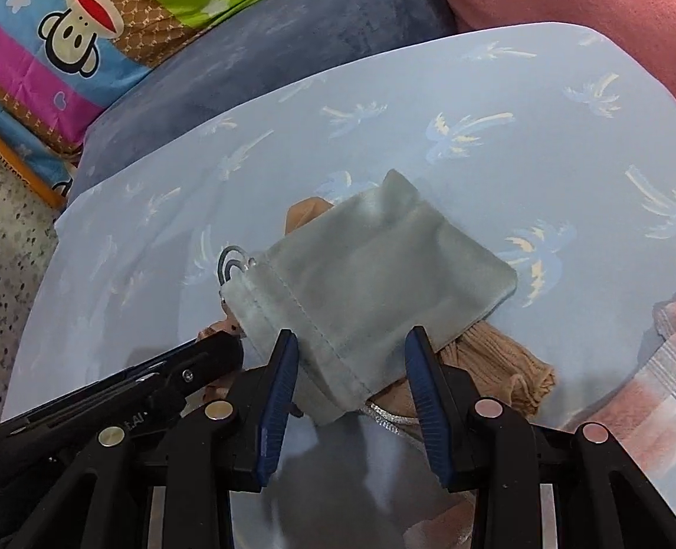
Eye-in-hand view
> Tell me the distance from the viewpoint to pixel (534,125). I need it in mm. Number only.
166
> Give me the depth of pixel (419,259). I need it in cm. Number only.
14.1
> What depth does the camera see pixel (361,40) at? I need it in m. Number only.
0.468
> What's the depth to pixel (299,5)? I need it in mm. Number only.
512
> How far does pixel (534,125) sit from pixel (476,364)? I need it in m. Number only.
0.135
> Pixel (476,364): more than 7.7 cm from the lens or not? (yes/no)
yes
